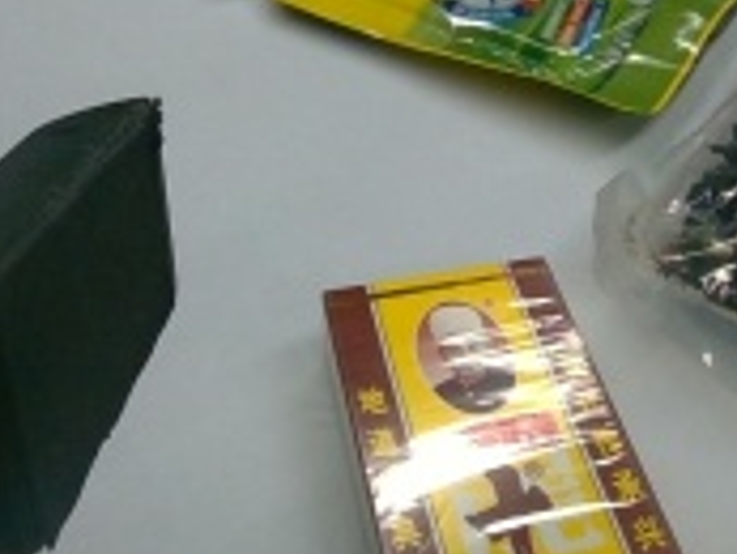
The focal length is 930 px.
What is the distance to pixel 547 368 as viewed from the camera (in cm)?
21.7

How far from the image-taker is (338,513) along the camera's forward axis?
21.8 cm

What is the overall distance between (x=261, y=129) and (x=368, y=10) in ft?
0.225

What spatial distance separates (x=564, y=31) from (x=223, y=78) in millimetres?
123

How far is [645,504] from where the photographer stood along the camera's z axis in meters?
0.192

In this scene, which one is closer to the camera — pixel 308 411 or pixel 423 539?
pixel 423 539

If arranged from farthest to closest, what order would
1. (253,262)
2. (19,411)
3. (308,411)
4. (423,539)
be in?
(253,262) → (308,411) → (423,539) → (19,411)

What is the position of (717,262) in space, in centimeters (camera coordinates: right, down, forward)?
(9.6, -0.4, 24.7)

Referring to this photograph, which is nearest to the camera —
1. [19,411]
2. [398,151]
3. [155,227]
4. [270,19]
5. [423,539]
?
[19,411]

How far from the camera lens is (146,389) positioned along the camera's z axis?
242 millimetres

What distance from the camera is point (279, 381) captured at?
0.243 metres

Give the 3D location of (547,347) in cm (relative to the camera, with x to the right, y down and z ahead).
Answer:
(4.3, 1.7, 22.0)

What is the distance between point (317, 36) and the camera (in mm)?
353

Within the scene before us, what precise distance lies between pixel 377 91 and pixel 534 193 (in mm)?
74

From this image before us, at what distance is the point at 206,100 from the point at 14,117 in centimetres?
6.3

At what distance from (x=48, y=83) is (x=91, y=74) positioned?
0.57 inches

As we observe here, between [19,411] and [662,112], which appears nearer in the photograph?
[19,411]

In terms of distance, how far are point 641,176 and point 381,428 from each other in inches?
5.39

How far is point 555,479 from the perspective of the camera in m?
0.197

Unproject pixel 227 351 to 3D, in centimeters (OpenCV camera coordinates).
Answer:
(-3.6, 1.9, 25.0)

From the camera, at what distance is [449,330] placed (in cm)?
22.4

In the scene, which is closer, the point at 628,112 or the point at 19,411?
the point at 19,411

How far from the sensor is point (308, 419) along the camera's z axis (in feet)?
0.772
